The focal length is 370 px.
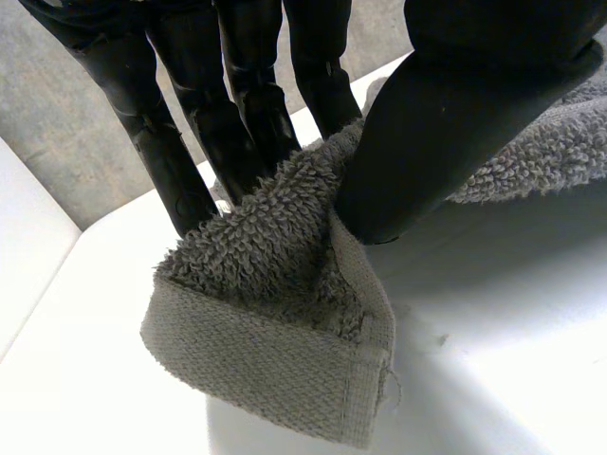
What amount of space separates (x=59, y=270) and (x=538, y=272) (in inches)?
22.18

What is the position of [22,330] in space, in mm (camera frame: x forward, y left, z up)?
(375, 287, -102)

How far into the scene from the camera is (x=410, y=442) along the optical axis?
12.5cm

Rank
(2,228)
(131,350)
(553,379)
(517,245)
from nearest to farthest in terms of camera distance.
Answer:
(553,379), (517,245), (131,350), (2,228)

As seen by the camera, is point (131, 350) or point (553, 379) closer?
point (553, 379)

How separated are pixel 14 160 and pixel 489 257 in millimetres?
673

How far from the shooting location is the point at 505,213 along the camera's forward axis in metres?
0.203

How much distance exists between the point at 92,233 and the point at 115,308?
1.091 feet

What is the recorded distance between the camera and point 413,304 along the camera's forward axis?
17.5 cm

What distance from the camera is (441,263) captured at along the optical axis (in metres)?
0.191

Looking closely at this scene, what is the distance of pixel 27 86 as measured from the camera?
1.848 feet

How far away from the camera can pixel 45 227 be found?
1.792ft

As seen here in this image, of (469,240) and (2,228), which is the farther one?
(2,228)

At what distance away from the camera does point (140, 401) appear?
201 millimetres

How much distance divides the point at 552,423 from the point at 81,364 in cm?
28.2

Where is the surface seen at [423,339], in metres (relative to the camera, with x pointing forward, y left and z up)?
(0.156, -0.050, -0.046)

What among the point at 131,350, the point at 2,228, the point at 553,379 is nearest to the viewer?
the point at 553,379

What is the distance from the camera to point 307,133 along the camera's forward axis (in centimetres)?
53.9

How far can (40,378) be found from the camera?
10.76 inches

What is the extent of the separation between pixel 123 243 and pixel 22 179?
23.6cm

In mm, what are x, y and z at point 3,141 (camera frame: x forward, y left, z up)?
(569, 464, 137)

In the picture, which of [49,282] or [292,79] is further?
[292,79]
